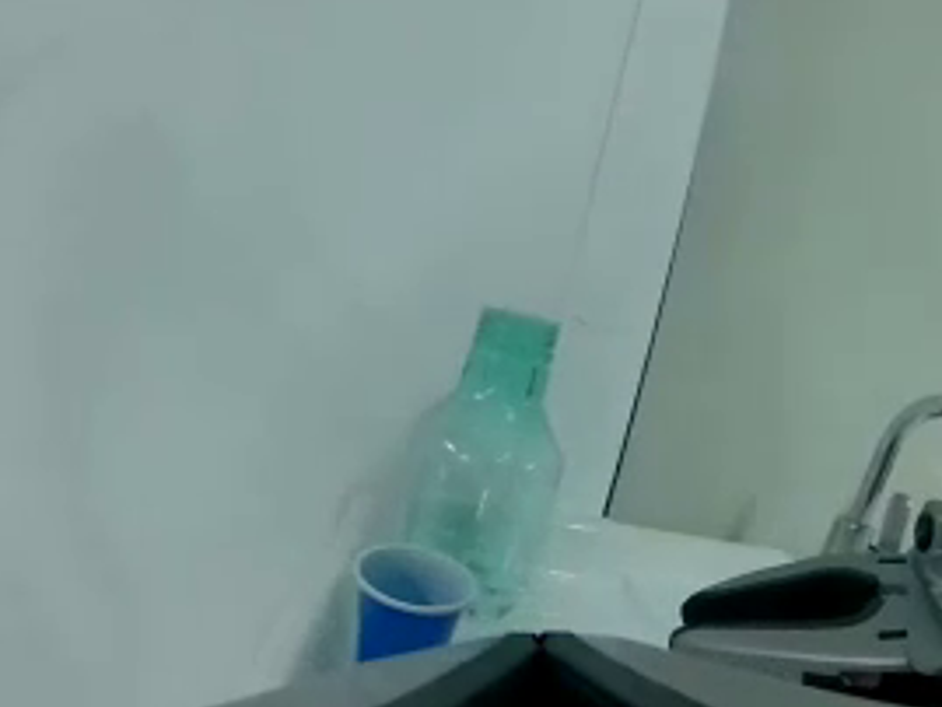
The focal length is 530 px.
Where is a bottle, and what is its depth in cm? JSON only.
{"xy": [488, 460], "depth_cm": 38.2}
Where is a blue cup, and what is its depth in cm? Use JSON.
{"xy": [411, 589], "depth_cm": 31.9}
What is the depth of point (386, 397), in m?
0.525
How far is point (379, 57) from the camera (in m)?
0.489
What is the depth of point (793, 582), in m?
0.236
